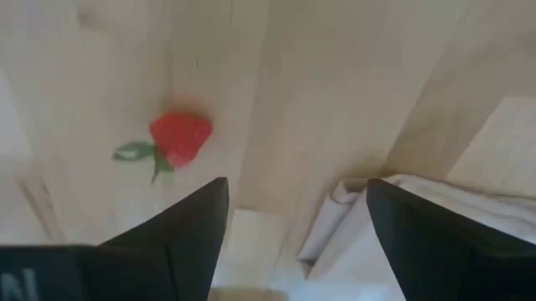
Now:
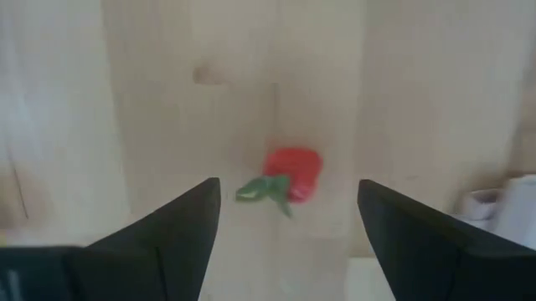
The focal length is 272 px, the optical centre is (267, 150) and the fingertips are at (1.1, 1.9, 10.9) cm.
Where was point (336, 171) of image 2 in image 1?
[225, 140]
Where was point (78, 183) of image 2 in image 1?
out of view
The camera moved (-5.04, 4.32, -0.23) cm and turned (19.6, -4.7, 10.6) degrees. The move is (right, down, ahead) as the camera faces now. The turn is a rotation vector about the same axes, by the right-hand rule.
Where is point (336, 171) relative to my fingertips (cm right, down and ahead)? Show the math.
Match in image 1: (225, 140)
Lens distortion: small
Corrected for the turn = (225, 140) rotated by (-19.6, 4.7, -10.6) degrees = (254, 241)
Disparity in x = 254 - 336 = -82 px
Pixels from centre = 254 - 267 = -13 px
Depth = (focal length * move right - pixels from centre * move ahead) / disparity = (272 * (-5.04) - (-13) * (-0.23)) / (-82) = (-1370.88 - 2.99) / (-82) = -1373.87 / (-82) = 16.8 cm
Right of the camera = (x - centre x) * depth / focal length = (336 - 267) * 16.8 / 272 = 4.3 cm
Down from the camera = (y - centre y) * depth / focal length = (171 - 150) * 16.8 / 272 = 1.3 cm
Offset = (right, down, depth) - fingertips = (4.3, 1.3, 16.8) - (1.1, 1.9, 10.9) = (3.2, -0.6, 5.9) cm
Would the fingertips close on that exact spot? no
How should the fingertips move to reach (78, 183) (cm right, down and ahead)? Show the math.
Match in image 1: out of view, so can't triangulate
Estimated depth ≈ 17.0 cm
Right of the camera ≈ -12.0 cm
Down from the camera ≈ 2.1 cm
Offset = (right, down, depth) - fingertips = (-12.0, 2.1, 17.0) - (1.1, 1.9, 10.9) = (-13.1, 0.2, 6.1) cm
Would the fingertips close on that exact spot? no
